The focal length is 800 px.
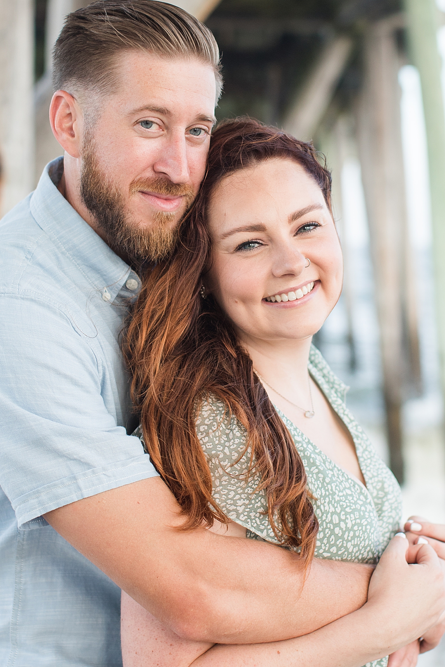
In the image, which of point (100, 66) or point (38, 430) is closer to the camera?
point (38, 430)

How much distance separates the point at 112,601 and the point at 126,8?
1024mm

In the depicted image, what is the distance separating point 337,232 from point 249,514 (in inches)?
24.6

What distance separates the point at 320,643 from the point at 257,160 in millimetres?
841

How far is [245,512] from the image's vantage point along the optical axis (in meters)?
1.28

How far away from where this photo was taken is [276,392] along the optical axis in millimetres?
1541

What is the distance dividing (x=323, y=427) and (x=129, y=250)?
52 cm

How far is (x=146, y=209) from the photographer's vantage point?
142cm

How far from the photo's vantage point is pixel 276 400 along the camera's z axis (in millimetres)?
1516

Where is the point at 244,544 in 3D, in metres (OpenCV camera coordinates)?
(0.03, 0.32, 1.24)

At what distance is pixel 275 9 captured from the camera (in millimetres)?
8150

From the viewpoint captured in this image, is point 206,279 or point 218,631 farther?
point 206,279

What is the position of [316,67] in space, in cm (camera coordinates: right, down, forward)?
(98, -276, 812)

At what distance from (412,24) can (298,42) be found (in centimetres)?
471

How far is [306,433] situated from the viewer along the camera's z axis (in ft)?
4.98

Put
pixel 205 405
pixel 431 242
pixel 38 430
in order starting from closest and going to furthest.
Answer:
pixel 38 430
pixel 205 405
pixel 431 242

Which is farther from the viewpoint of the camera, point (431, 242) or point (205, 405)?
point (431, 242)

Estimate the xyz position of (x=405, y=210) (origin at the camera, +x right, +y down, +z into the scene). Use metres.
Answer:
(2.11, -1.42, 9.15)

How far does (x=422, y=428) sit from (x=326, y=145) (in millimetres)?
6088

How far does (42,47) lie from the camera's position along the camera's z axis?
9852 millimetres

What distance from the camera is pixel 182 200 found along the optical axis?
1461 millimetres

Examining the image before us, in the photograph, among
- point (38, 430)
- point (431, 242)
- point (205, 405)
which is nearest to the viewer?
point (38, 430)

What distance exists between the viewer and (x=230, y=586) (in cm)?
120
